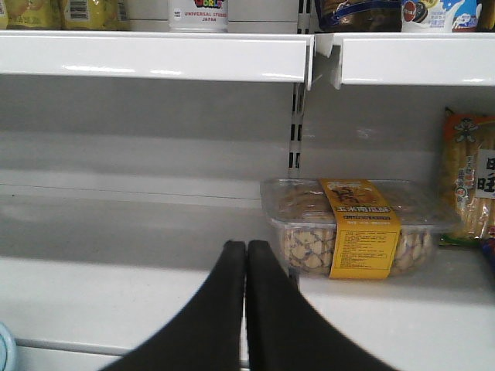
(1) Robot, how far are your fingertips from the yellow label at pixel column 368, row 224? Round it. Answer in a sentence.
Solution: The gap from the gripper tips to the yellow label at pixel column 368, row 224 is around 0.36 m.
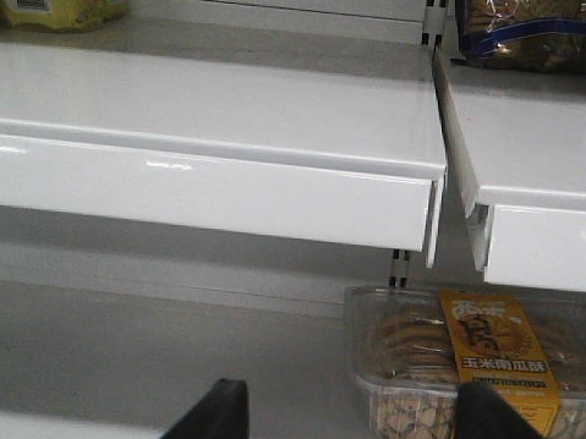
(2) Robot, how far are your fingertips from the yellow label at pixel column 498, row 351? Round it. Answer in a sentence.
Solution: The gap from the gripper tips to the yellow label at pixel column 498, row 351 is around 0.38 m.
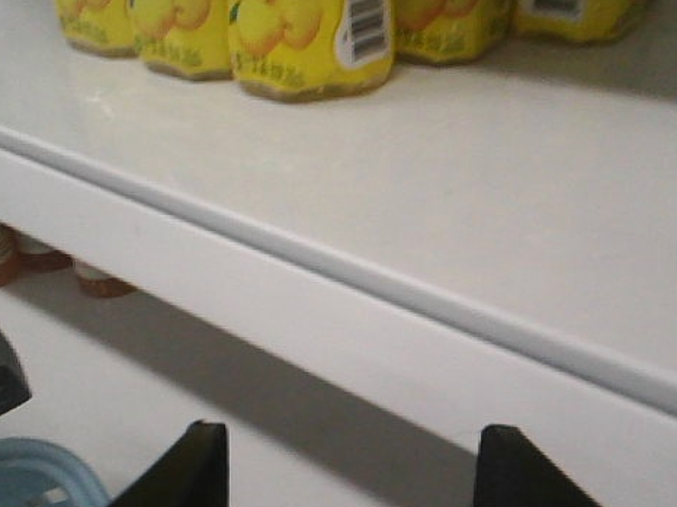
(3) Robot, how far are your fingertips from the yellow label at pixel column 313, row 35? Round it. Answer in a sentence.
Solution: The gap from the gripper tips to the yellow label at pixel column 313, row 35 is around 0.20 m.
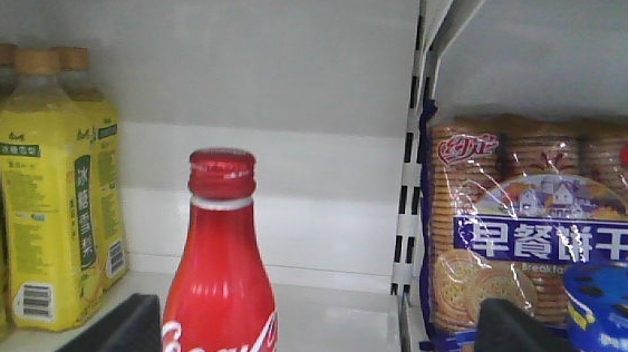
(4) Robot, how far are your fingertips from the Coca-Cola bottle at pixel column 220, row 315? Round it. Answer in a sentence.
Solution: The gap from the gripper tips to the Coca-Cola bottle at pixel column 220, row 315 is around 0.12 m.
